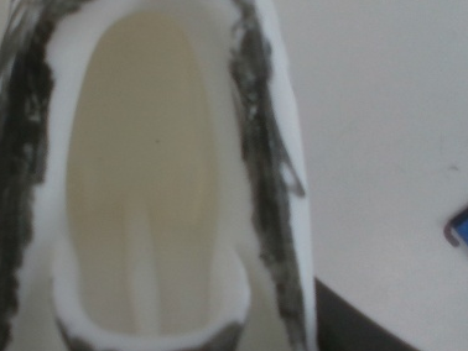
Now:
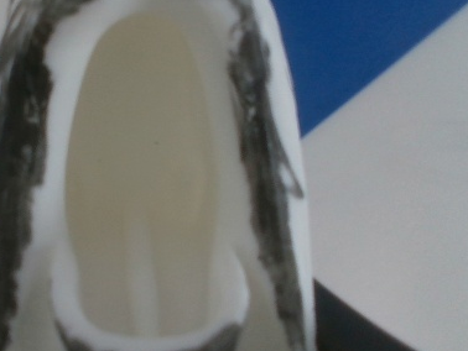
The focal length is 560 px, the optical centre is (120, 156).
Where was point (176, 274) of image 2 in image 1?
moved
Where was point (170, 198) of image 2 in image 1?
moved
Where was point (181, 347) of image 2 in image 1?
moved
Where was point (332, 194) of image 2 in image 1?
out of view
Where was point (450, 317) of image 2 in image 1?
out of view
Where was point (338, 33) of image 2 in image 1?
out of view
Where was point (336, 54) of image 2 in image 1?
out of view
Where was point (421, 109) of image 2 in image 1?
out of view
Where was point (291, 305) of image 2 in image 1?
on the gripper
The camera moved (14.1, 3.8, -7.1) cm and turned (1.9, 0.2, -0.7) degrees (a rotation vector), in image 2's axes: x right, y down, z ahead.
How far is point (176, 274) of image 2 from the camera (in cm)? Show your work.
Match in image 1: it moved, so can't triangulate
Estimated depth: about 9.3 cm
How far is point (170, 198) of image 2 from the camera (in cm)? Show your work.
Match in image 1: it moved, so can't triangulate
Estimated depth: about 10.6 cm
